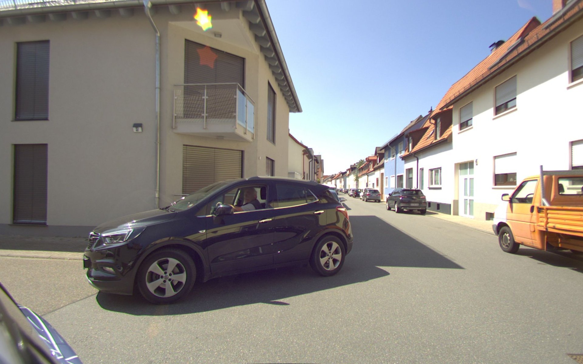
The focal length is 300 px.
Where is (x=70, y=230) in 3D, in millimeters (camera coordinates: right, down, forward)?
(-5912, 1329, 8275)

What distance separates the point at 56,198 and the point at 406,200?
57.1 ft

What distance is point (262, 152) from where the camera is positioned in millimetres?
10523

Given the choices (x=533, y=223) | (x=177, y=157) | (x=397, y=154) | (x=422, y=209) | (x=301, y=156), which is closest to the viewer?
(x=533, y=223)

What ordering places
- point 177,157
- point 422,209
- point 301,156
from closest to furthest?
point 177,157, point 422,209, point 301,156

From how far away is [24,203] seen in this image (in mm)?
8554

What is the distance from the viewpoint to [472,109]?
15664mm

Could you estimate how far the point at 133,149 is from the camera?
8.06 meters

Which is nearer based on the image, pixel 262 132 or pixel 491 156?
pixel 262 132

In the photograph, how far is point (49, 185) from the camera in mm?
8383

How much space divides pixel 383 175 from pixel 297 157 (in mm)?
21212

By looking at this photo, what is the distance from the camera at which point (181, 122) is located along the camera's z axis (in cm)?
801

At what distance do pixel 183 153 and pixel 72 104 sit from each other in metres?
3.31

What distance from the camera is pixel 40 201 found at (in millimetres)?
8487

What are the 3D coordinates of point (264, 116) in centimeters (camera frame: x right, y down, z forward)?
(-81, -225, 1083)

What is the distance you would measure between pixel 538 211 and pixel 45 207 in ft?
39.6

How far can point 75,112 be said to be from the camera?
8322 mm

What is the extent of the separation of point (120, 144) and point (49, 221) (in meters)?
2.93

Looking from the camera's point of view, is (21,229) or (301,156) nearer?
(21,229)

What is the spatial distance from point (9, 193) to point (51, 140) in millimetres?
1956

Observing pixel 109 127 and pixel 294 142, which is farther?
pixel 294 142

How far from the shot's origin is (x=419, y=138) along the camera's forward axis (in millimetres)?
25865

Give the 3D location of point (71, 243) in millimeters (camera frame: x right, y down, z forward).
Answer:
(-5477, 1539, 7707)
